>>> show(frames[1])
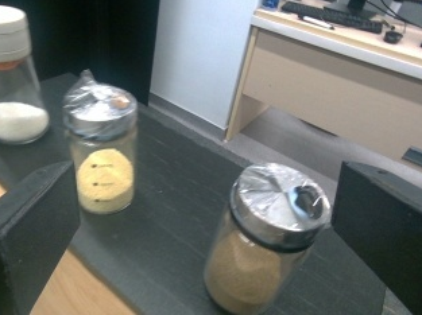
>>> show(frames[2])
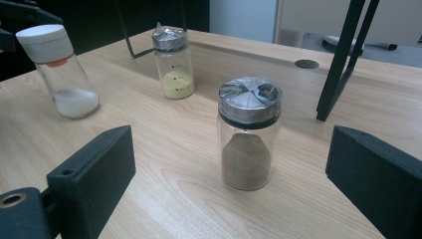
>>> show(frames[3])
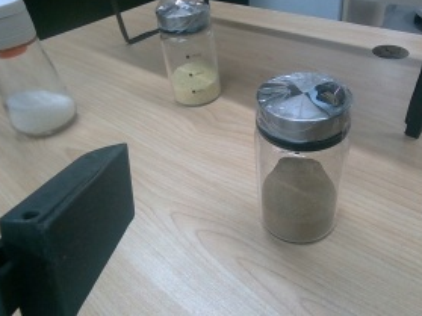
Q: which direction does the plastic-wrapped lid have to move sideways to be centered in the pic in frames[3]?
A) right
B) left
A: B
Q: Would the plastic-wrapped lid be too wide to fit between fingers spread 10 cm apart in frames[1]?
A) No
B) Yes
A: A
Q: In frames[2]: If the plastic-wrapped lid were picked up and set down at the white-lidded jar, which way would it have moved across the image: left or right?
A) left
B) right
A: A
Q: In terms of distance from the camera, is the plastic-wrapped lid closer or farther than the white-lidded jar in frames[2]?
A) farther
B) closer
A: B
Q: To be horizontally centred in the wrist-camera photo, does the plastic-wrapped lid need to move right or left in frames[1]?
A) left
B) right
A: A
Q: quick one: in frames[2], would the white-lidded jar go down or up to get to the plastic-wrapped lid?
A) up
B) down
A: B
